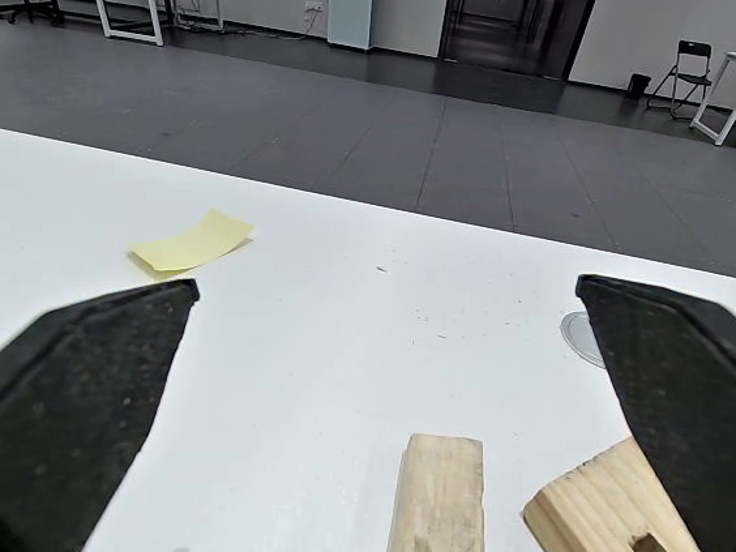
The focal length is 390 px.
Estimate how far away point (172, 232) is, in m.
0.35
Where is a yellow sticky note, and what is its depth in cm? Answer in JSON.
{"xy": [218, 234], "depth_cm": 35.5}
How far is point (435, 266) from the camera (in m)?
0.36
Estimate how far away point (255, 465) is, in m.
0.20
